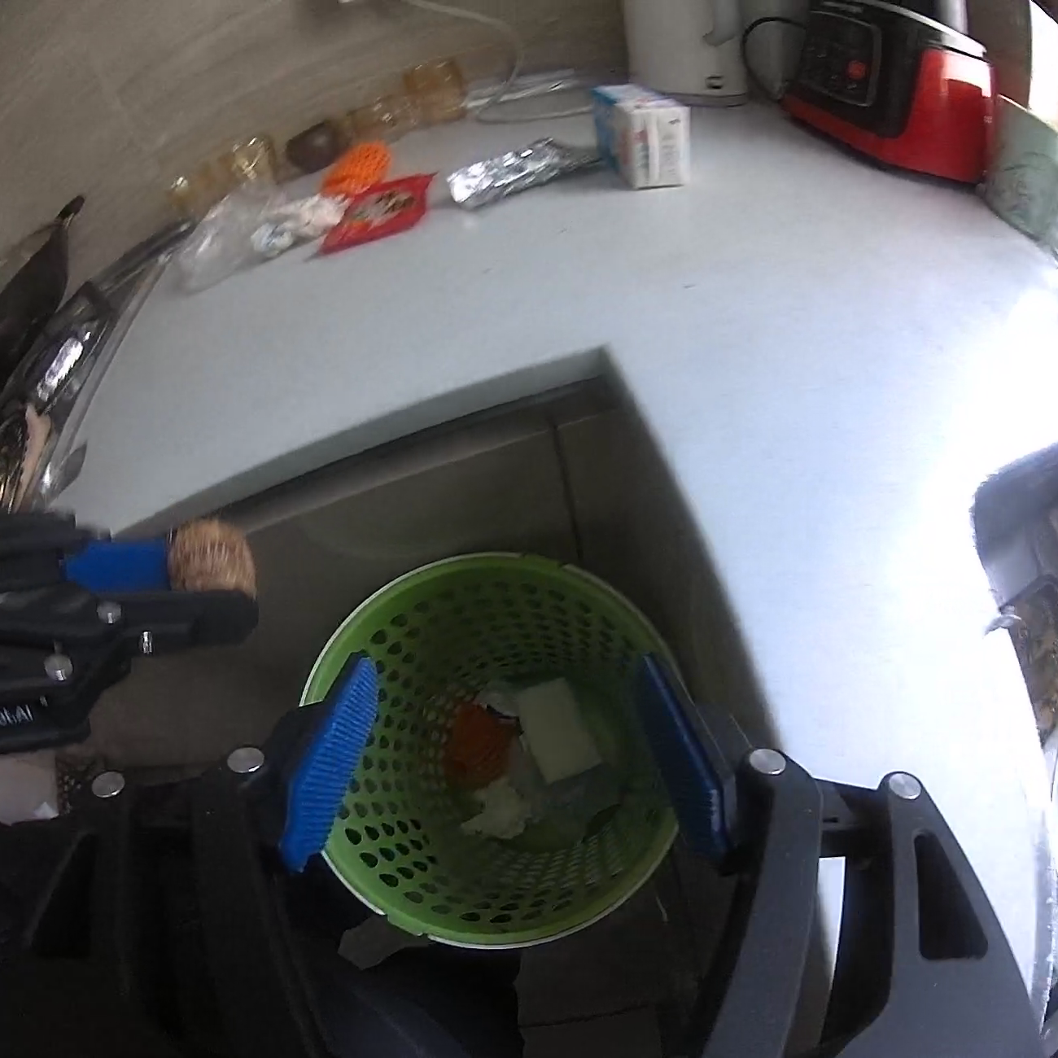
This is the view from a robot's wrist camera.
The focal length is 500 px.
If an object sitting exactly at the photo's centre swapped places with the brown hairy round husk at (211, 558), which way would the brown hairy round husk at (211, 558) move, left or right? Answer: right
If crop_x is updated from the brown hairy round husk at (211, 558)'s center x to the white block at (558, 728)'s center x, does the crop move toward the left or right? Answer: right
